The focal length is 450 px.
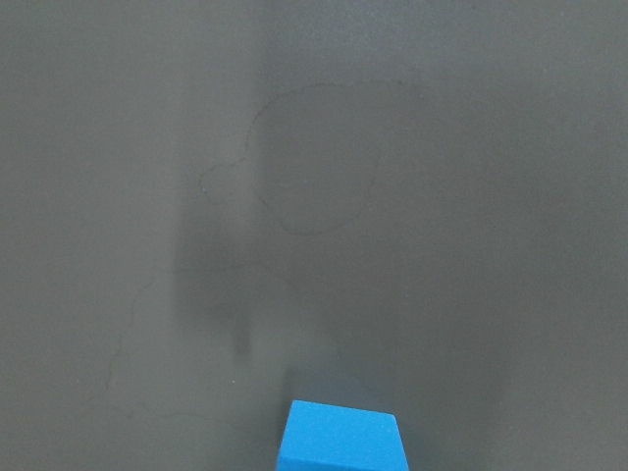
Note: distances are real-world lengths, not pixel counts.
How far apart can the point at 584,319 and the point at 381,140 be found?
0.417 feet

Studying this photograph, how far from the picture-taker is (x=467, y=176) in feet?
0.695

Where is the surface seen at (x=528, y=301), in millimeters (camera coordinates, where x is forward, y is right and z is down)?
(213, 101, 32)

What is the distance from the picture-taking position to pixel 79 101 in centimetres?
22.0

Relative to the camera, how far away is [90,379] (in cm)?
22.6

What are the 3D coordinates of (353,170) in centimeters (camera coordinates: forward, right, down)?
(21.4, 1.9, -3.0)

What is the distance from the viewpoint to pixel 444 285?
215 millimetres

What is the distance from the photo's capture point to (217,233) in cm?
21.9

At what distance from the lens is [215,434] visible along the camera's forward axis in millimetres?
224

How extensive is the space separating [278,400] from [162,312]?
0.072 meters

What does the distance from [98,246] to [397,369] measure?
158mm

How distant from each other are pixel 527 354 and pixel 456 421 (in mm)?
46

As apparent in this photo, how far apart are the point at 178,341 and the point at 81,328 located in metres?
0.049

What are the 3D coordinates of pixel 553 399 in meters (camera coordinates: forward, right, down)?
(0.214, 0.114, 0.079)

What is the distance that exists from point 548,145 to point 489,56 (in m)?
0.049

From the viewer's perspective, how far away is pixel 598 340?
0.212m

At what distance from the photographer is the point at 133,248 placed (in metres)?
0.222

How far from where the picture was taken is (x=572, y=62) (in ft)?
0.678
